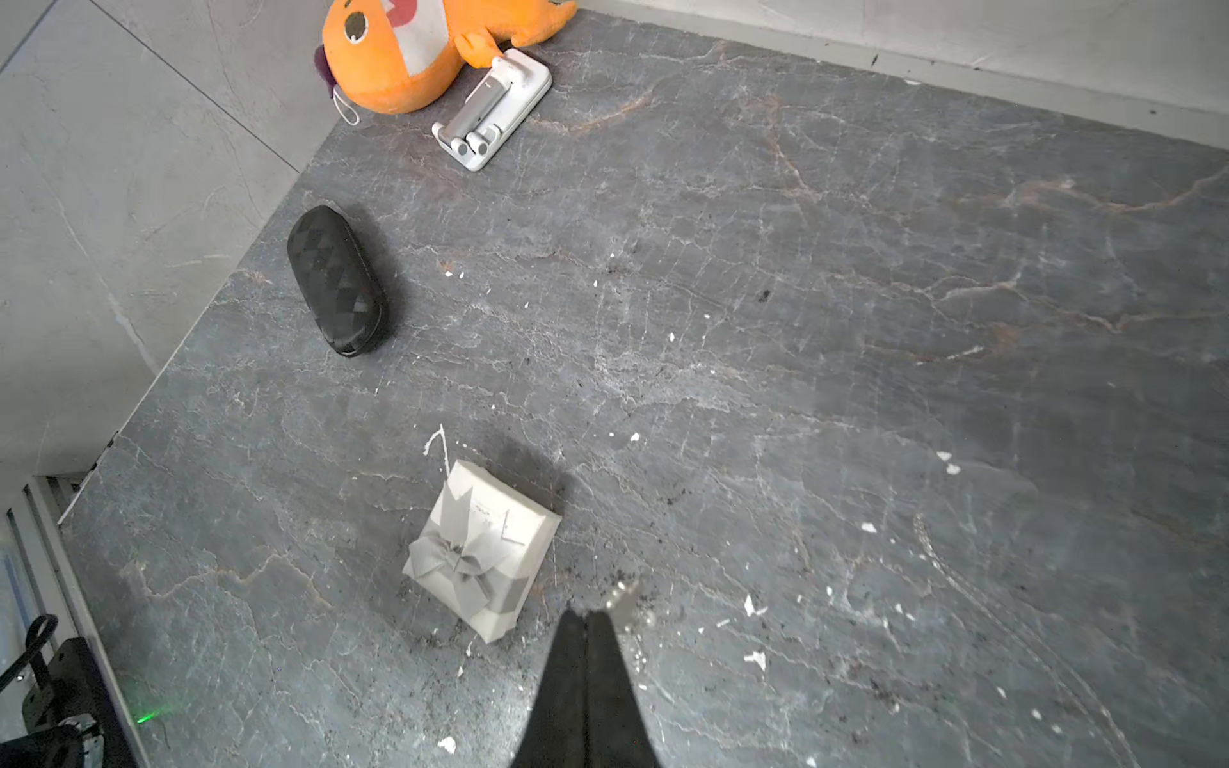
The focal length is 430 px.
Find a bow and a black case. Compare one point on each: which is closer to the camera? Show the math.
Bow: pixel (441, 553), depth: about 25.7 cm
Black case: pixel (343, 294), depth: about 34.9 cm
Compare the depths: 25.7 < 34.9
Answer: bow
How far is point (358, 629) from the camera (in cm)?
30.8
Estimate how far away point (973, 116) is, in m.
0.269
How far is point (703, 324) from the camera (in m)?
0.288
